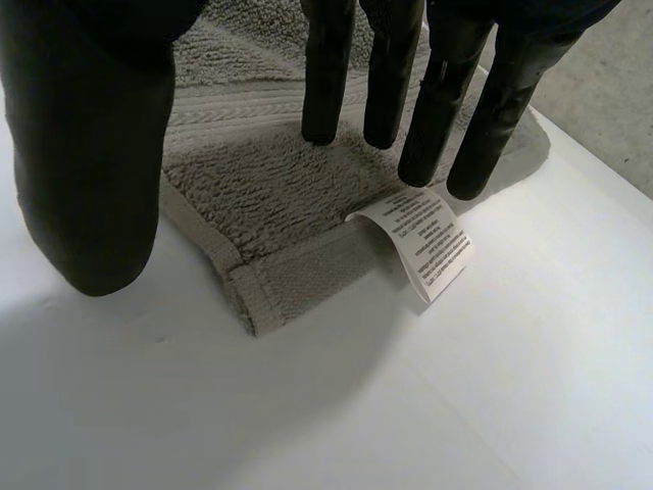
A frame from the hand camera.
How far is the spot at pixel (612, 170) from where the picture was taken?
516 mm

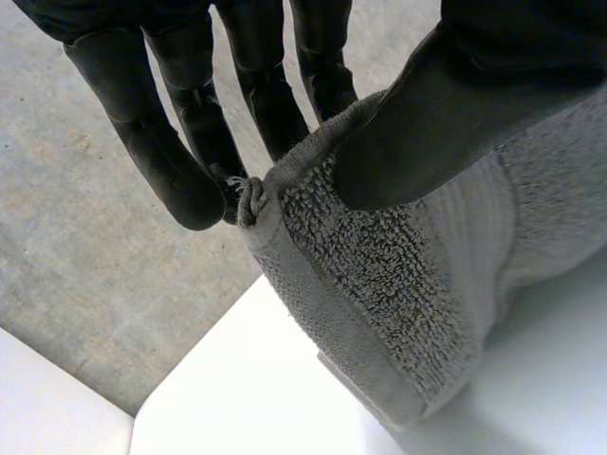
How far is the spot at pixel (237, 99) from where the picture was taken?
740 mm

